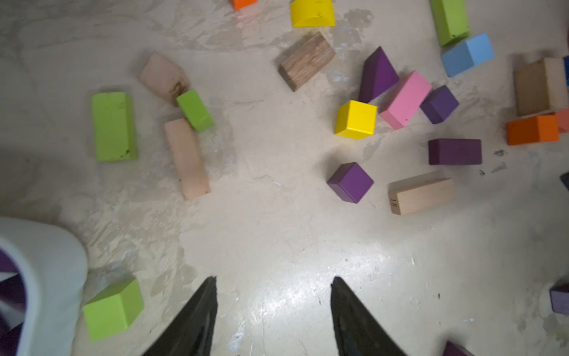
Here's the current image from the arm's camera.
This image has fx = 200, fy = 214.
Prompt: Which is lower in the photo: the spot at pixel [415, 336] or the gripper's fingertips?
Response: the spot at pixel [415, 336]

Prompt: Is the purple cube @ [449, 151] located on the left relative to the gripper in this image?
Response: no

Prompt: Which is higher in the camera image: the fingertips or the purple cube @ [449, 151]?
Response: the purple cube @ [449, 151]

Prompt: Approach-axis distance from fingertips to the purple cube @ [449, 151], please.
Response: 159 millimeters

